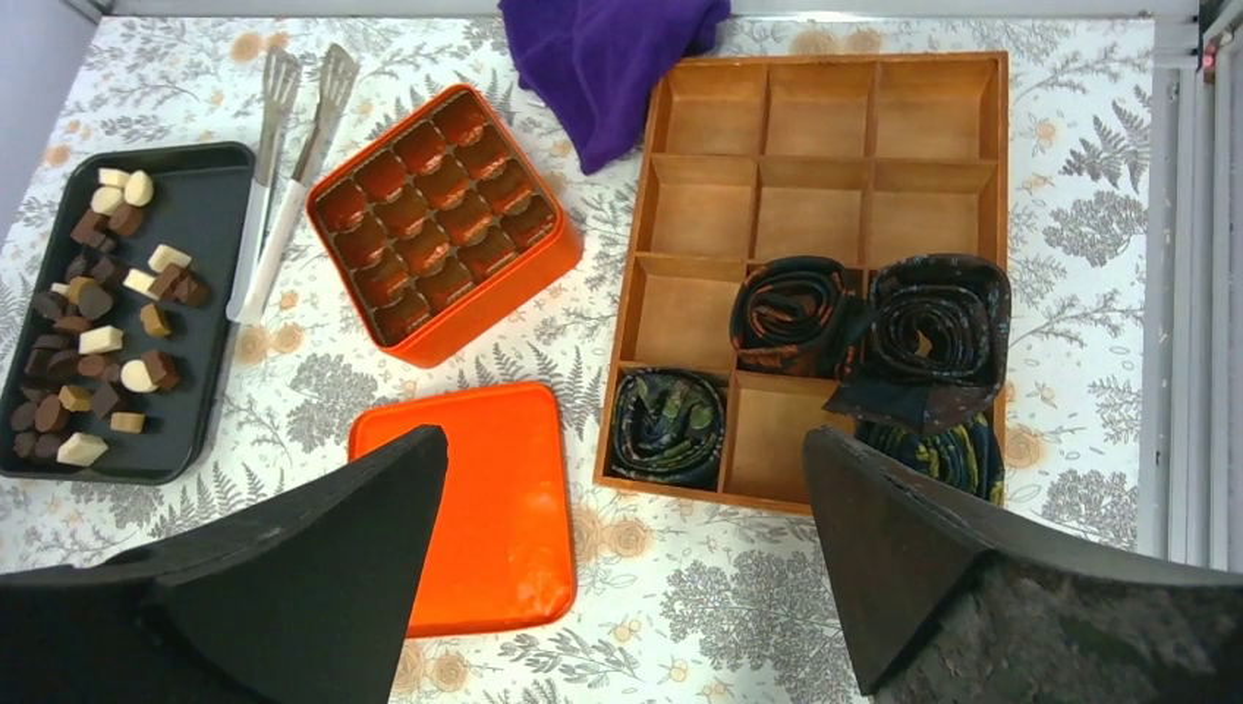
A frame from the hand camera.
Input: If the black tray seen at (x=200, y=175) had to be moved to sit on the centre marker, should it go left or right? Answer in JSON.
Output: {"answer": "right"}
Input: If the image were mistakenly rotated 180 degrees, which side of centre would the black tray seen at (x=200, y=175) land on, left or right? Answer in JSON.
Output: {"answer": "right"}
